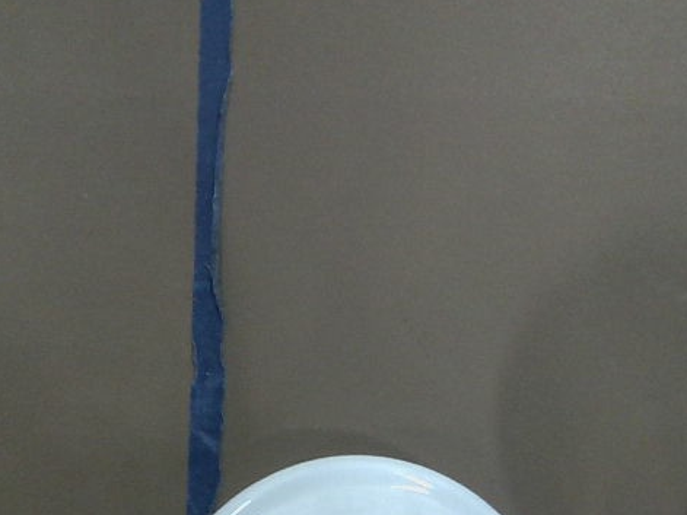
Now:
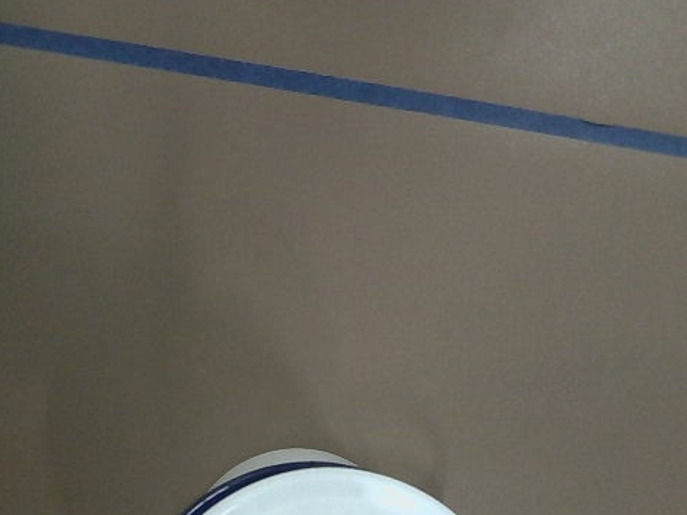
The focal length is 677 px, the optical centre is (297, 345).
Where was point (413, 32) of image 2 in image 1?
out of view
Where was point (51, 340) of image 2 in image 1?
[467, 277]
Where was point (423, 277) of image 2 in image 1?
out of view
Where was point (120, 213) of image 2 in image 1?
[535, 79]
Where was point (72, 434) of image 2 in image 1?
[519, 412]
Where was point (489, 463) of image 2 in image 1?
out of view
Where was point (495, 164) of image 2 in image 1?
out of view
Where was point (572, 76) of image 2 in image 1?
out of view
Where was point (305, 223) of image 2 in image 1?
out of view
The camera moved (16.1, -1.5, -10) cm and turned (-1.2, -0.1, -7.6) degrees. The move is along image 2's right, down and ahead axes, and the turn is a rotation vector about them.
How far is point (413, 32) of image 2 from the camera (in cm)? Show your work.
Match in image 1: out of view, so can't triangulate
Estimated depth ≈ 31.1 cm
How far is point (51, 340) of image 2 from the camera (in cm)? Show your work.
Match in image 1: (467, 277)
Lens distortion: small
Corrected for the turn = (467, 277) rotated by (1.2, 0.1, 7.6) degrees = (477, 286)
Shift in x = 477 − 51 = 426 px
Pixels from centre = 477 − 297 = 180 px
Depth = (focal length × move right − pixels from centre × move ahead) / shift = (677 × 16.1 − 180 × (-10)) / 426 = (10899.7 − (-1800)) / 426 = 12699.7 / 426 = 29.8 cm
